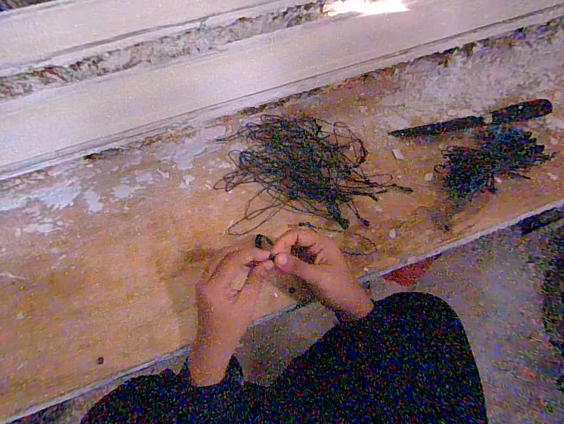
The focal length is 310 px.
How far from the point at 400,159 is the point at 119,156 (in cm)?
42.2

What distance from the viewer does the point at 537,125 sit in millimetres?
507

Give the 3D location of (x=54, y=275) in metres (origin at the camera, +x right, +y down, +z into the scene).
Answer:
(-0.288, 0.081, 0.395)

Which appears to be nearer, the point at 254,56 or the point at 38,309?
the point at 38,309

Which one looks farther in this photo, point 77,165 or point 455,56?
point 455,56

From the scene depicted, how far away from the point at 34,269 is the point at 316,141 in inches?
16.35

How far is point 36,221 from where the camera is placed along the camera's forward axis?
0.420 m

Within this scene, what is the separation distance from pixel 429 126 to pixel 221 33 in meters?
0.390

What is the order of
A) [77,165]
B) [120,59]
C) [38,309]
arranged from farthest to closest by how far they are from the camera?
[120,59] → [77,165] → [38,309]

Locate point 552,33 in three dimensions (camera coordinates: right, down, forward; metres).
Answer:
(0.515, -0.339, 0.593)

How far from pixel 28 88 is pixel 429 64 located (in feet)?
2.223

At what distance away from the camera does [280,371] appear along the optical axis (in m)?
0.377

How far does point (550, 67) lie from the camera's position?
57.1 cm

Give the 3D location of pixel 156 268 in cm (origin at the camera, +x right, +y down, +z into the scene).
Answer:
(-16.1, 7.2, 40.0)

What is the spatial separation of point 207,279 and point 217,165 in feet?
0.550

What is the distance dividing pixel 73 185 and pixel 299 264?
34.1 cm

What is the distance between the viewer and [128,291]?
0.388m

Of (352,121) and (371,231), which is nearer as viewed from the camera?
(371,231)

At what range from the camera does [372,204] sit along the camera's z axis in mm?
439

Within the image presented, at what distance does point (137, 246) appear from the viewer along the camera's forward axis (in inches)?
16.15

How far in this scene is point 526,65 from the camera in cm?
56.6

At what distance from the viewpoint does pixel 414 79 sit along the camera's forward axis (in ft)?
1.786

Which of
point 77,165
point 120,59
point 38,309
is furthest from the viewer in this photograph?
point 120,59
